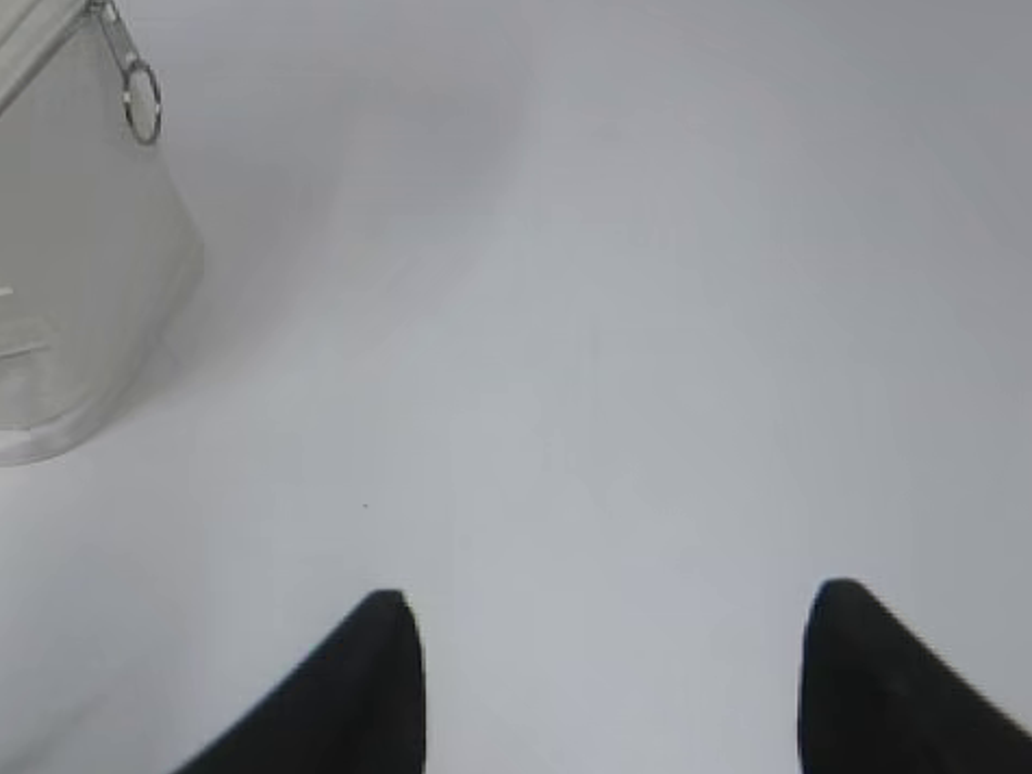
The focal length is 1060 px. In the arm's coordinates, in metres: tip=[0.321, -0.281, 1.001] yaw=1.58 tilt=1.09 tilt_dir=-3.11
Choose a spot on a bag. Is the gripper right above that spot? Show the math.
Bag: at (33, 248)
Spot straight below the gripper: below the image
Offset right in the image ≈ -0.195 m
Offset up in the image ≈ 0.221 m
Image right, in the arm's axes = (cos(yaw), sin(yaw)) = (cos(1.58), sin(1.58)) = (-0.009, 1.000)
Image up, in the arm's axes = (-sin(yaw), cos(yaw)) = (-1.000, -0.009)
Move = offset right × image right + offset up × image up = -0.195 × (-0.009, 1.000) + 0.221 × (-1.000, -0.009) = (-0.219, -0.197) m
Goal = tip + move = (0.321, -0.281) + (-0.219, -0.197) = (0.102, -0.478) m
Length of the move = √((-0.219)² + (-0.197)²) = 0.295 m
Lined up (within 0.02 m)? 0.295 ≥ 0.02, so no
